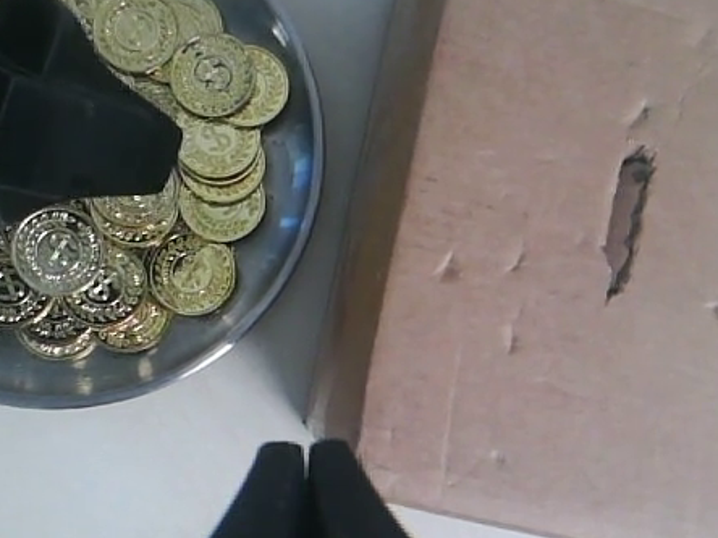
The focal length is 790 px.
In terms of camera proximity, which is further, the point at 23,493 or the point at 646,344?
the point at 23,493

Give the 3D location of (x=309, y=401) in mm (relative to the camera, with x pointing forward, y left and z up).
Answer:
(324, 20, -54)

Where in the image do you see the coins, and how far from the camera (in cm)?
(190, 167), 31.1 cm

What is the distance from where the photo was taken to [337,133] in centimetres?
33.7

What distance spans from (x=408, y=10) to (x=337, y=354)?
12.1 centimetres

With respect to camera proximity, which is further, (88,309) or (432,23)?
(88,309)

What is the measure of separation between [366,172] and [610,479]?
0.461 ft

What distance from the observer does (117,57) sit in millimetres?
311

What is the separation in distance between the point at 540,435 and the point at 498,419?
1.3 cm

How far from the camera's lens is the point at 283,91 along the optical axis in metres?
0.322

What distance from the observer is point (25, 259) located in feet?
0.980

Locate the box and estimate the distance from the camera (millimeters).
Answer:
(592, 247), 238 millimeters

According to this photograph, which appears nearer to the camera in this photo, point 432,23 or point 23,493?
point 432,23

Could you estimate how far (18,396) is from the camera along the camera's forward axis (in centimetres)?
29.6

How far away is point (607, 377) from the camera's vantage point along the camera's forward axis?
0.235 m

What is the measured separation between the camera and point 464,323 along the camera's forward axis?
0.749 ft

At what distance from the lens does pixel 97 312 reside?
0.305 metres

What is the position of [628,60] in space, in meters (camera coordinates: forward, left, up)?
(0.246, -0.079, 0.062)

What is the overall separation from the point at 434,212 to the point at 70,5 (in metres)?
0.181
